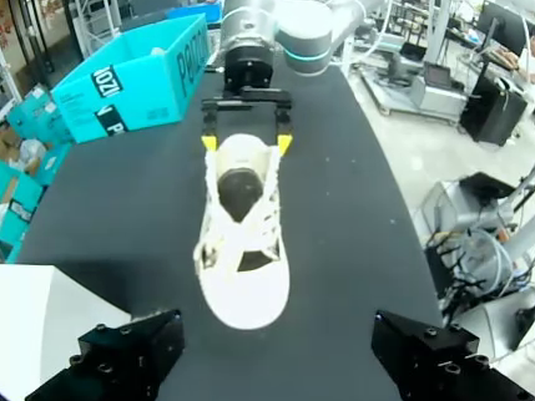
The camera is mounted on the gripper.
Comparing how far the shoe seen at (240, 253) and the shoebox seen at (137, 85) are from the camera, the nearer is the shoe.
